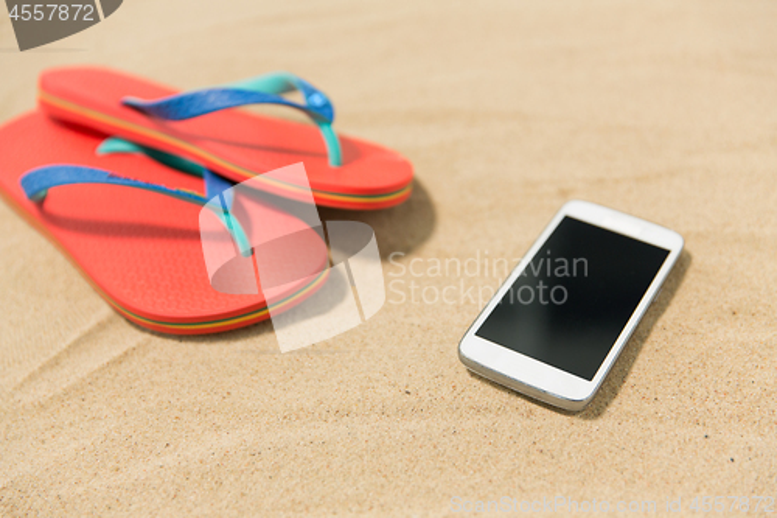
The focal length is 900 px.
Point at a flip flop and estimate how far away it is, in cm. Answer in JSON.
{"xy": [232, 133], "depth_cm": 54.5}
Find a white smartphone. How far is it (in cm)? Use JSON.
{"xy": [571, 304], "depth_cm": 46.7}
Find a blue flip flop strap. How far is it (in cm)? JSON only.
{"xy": [106, 178], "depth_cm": 49.5}
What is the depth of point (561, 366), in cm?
43.7
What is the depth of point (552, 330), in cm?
45.3
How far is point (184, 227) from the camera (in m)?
0.510
